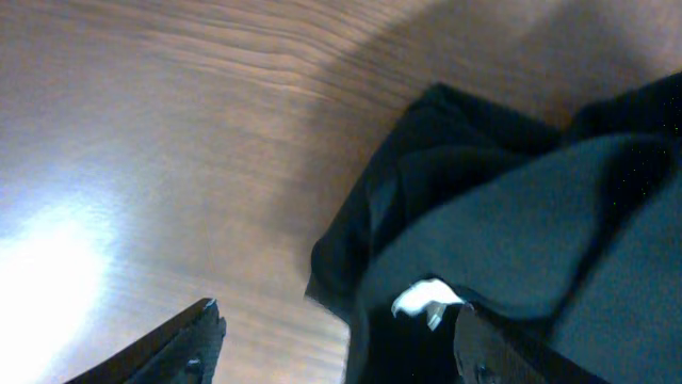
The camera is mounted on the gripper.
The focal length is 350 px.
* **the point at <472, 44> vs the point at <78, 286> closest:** the point at <472, 44>
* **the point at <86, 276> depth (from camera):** 22.0cm
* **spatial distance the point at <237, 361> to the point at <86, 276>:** 11.1cm
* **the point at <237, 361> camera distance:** 23.0cm
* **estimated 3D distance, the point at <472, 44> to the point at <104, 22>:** 19.4cm
